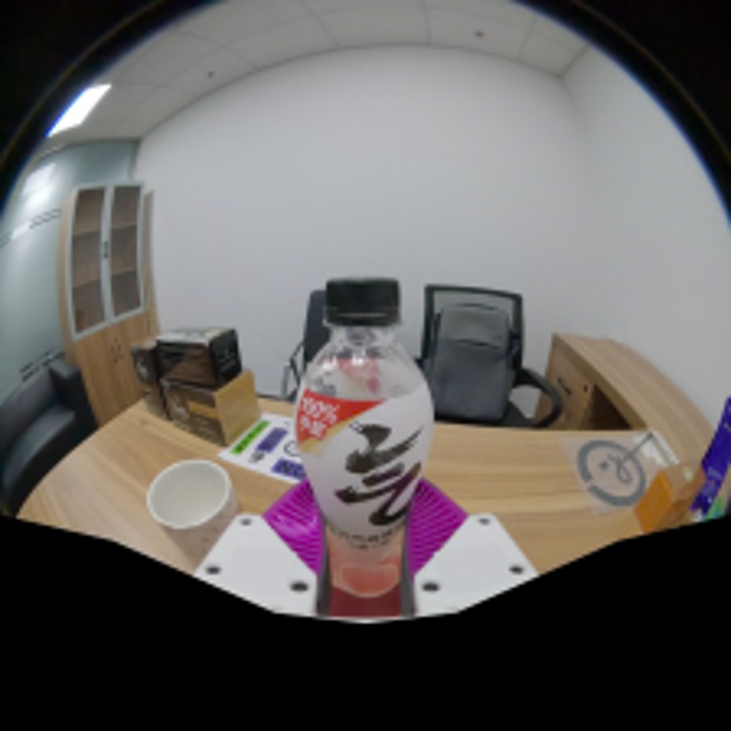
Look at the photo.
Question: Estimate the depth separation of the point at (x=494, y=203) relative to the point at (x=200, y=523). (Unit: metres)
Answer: Something like 1.02m.

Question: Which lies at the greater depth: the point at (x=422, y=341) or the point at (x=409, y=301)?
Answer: The point at (x=409, y=301) is further away.

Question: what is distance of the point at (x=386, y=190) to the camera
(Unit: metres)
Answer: About 1.30m.

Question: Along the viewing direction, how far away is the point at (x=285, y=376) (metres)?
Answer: Approximately 1.38m.

